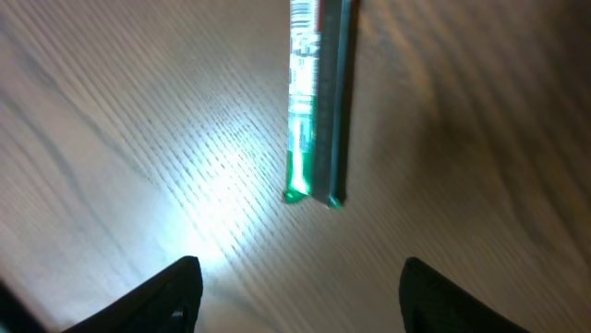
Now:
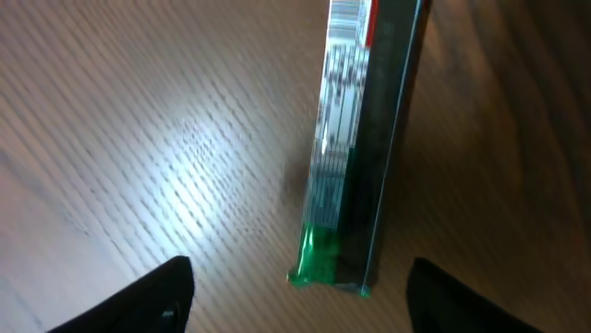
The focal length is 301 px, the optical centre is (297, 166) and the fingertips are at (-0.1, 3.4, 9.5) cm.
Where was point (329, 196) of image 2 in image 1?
[301, 130]
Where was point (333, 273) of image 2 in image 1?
[310, 187]
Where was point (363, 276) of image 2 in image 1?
[329, 187]
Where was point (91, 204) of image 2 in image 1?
[152, 158]
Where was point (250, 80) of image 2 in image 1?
[250, 63]
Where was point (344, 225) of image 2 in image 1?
[313, 149]
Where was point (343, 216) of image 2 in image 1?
[311, 144]
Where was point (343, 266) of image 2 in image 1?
[317, 182]
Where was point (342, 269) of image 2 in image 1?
[316, 184]
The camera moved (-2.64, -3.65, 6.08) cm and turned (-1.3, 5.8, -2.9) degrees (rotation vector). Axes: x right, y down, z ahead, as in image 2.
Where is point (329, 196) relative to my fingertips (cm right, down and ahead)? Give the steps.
Same point in image 1: (301, 130)
Lens distortion: small
With the camera's turn undone = (301, 130) rotated by (1.3, -5.8, 2.9) degrees = (272, 122)
Shift in y = 122 - 196 = -74 px
Pixels from centre = 122 - 166 = -44 px
Depth = (focal length · move down - pixels from centre · move ahead) / shift = (301 · (-3.65) - (-44) · 6.08) / (-74) = (-1098.65 - (-267.52)) / (-74) = -831.13 / (-74) = 11.2 cm
Right of the camera = (x - centre x) · depth / focal length = (329 - 297) · 11.2 / 301 = 1.2 cm
Down from the camera = (y - centre y) · depth / focal length = (196 - 166) · 11.2 / 301 = 1.1 cm
Offset = (right, down, depth) - fingertips = (1.2, 1.1, 11.2) - (-0.1, 3.4, 9.5) = (1.3, -2.3, 1.7) cm
If I closed now, would that point be between the fingertips? no
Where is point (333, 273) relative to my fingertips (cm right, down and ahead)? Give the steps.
Same point in image 1: (310, 187)
Lens distortion: small
With the camera's turn undone = (310, 187) rotated by (1.3, -5.8, 2.9) degrees = (279, 180)
Shift in y = 180 - 273 = -93 px
Pixels from centre = 180 - 166 = 14 px
Depth = (focal length · move down - pixels from centre · move ahead) / shift = (301 · (-3.65) - 14 · 6.08) / (-93) = (-1098.65 - 85.12) / (-93) = -1183.77 / (-93) = 12.7 cm
Right of the camera = (x - centre x) · depth / focal length = (333 - 297) · 12.7 / 301 = 1.5 cm
Down from the camera = (y - centre y) · depth / focal length = (273 - 166) · 12.7 / 301 = 4.5 cm
Offset = (right, down, depth) - fingertips = (1.5, 4.5, 12.7) - (-0.1, 3.4, 9.5) = (1.6, 1.1, 3.2) cm
If I closed now, would that point be between the fingertips? no
